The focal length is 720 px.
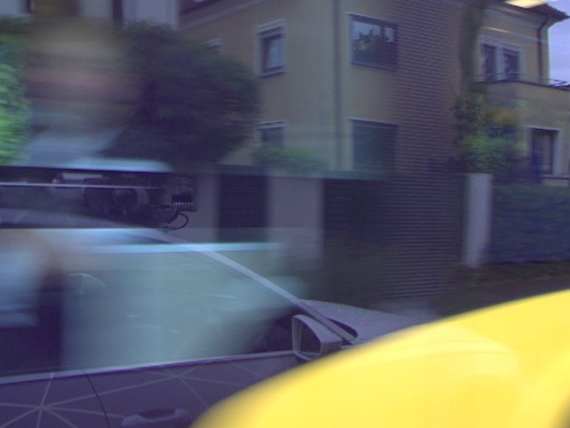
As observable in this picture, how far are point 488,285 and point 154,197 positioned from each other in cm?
159

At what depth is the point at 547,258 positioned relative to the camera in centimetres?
237

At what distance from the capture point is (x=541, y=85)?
20.2ft

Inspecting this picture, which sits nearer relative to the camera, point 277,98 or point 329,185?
point 329,185

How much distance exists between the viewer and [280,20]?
174cm

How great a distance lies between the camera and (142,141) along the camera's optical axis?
4.49ft

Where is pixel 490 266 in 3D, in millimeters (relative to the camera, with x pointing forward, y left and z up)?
(2543, -664, -166)

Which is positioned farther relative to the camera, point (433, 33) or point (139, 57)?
point (433, 33)

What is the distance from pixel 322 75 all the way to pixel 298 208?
0.43 metres

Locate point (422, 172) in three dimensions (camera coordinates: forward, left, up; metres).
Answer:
(1.76, -0.31, 0.09)

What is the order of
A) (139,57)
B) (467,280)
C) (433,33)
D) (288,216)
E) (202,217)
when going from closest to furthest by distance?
(139,57) < (202,217) < (288,216) < (433,33) < (467,280)

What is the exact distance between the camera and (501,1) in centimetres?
486

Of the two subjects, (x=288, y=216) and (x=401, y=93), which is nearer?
(x=288, y=216)

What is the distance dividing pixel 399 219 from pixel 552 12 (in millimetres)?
4040

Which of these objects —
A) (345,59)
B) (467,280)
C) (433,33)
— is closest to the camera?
(345,59)

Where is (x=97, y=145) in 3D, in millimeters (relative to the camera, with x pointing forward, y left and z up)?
(1460, 388, 136)

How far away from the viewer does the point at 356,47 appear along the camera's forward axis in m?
1.61

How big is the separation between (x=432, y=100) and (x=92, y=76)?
0.76 meters

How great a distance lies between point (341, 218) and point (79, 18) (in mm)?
676

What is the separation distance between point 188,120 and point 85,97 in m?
0.25

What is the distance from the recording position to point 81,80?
1.58m

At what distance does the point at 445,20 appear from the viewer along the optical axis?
5.80 feet

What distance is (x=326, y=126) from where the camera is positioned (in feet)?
5.48
